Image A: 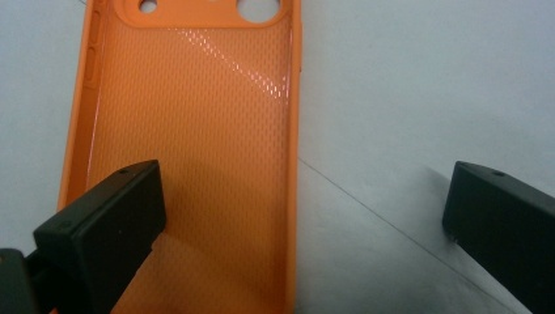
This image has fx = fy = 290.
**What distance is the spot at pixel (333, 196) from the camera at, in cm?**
10cm.

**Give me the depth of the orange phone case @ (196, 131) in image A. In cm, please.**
9cm.

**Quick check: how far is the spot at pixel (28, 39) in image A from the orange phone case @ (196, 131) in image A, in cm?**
9cm.

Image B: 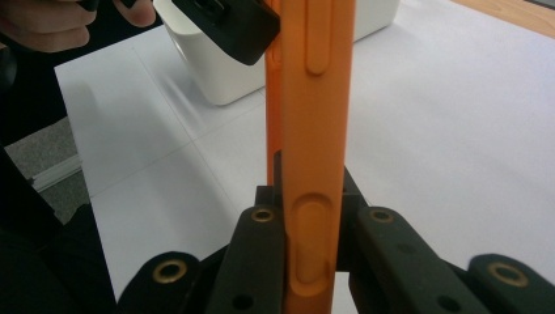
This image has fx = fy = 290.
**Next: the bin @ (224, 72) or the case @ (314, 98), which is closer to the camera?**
The case.

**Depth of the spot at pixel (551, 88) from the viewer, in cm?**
28cm.

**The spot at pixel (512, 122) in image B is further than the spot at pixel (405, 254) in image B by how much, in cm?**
20cm.

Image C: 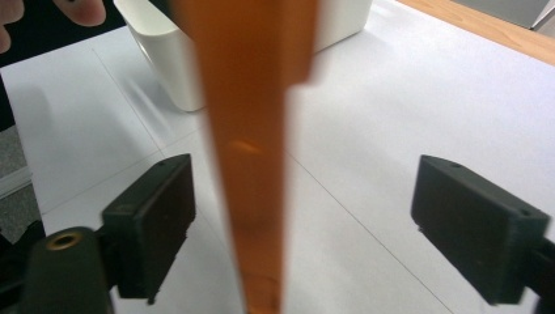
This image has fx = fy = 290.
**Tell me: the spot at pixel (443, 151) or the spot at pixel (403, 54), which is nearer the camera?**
The spot at pixel (443, 151).

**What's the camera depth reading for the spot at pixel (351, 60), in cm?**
34cm.

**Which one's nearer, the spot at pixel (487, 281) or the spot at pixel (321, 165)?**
The spot at pixel (487, 281).

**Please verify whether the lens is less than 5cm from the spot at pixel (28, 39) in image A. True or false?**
False.

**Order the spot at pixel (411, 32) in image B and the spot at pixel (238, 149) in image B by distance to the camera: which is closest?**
The spot at pixel (238, 149) in image B.

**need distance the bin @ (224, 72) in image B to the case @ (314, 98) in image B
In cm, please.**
24cm.

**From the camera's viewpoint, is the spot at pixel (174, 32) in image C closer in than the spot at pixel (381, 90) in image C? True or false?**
True.

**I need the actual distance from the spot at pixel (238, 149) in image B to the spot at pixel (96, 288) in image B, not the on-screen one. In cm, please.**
21cm.

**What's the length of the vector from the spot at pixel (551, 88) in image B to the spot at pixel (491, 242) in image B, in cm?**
19cm.

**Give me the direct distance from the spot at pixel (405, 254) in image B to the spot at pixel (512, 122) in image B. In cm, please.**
28cm.

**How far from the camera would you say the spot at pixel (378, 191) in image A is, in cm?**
10cm.

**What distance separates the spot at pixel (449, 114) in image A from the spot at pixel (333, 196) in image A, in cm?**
5cm.

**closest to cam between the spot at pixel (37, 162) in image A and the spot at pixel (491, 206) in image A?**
The spot at pixel (491, 206) in image A.

